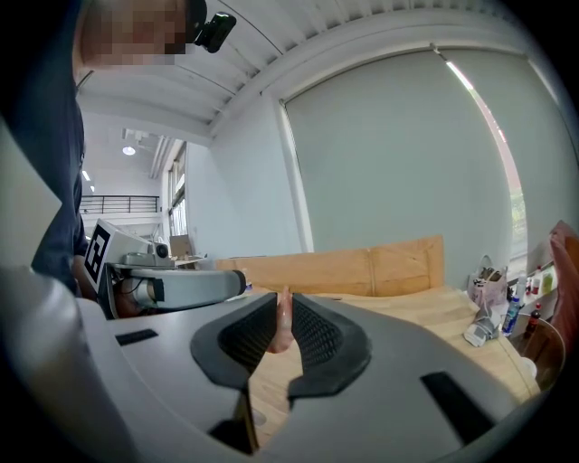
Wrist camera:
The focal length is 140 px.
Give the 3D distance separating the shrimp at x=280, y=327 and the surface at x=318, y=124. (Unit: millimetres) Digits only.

1478

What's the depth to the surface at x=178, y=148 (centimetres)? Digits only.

431.8

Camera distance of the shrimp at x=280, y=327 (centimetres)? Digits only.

9.9

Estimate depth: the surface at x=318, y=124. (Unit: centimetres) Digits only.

108.2

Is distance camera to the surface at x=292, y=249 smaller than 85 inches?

yes

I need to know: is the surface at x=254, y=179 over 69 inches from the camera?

no

